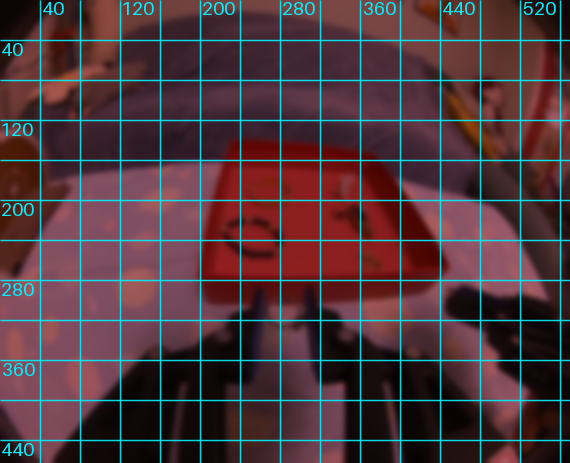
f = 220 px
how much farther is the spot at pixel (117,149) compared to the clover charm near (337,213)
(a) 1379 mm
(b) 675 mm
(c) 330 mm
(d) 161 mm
(c)
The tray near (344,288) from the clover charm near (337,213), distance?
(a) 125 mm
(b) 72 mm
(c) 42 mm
(a)
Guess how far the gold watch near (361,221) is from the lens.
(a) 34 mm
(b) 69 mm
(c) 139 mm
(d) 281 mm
(d)
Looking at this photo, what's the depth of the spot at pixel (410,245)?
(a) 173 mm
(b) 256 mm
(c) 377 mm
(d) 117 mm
(b)
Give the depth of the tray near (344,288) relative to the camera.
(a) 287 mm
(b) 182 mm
(b)
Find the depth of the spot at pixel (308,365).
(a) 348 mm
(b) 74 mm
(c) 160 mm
(c)
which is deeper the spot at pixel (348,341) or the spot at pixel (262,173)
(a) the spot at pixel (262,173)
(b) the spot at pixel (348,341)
(a)
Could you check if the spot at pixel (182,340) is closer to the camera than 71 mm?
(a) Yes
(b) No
(b)
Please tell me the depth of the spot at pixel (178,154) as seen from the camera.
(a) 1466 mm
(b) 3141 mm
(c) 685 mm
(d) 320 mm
(c)
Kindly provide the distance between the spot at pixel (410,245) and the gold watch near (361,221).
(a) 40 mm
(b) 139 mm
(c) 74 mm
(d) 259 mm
(c)
